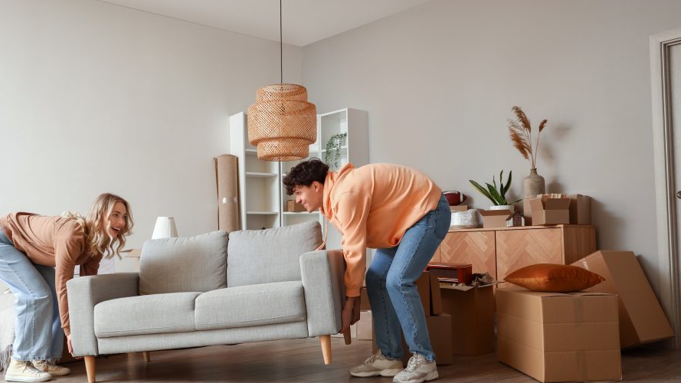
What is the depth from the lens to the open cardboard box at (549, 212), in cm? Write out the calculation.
Edge pixels: (528, 212), (569, 211)
Actual size across the line of sight ≈ 26.9 cm
Size in pixels = √((569 - 528)² + (212 - 211)²) = 41 px
Focal length ≈ 620 px
Distance = focal length · actual size / size in pixels = 620 · 26.9 / 41 = 406.8 cm
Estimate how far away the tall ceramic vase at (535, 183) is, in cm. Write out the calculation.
Edge pixels: (533, 167), (533, 197)
Actual size across the line of sight ≈ 21.2 cm
Size in pixels = 197 - 167 = 30 px
Distance = focal length · actual size / size in pixels = 620 · 21.2 / 30 = 438.1 cm
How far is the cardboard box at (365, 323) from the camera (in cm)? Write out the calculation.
Edge pixels: (363, 310), (364, 340)
Actual size across the line of sight ≈ 19.2 cm
Size in pixels = √((364 - 363)² + (340 - 310)²) = 30 px
Distance = focal length · actual size / size in pixels = 620 · 19.2 / 30 = 396.8 cm
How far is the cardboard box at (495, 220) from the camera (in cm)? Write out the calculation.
Edge pixels: (479, 212), (512, 212)
Actual size across the line of sight ≈ 23.3 cm
Size in pixels = 512 - 479 = 33 px
Distance = focal length · actual size / size in pixels = 620 · 23.3 / 33 = 437.8 cm
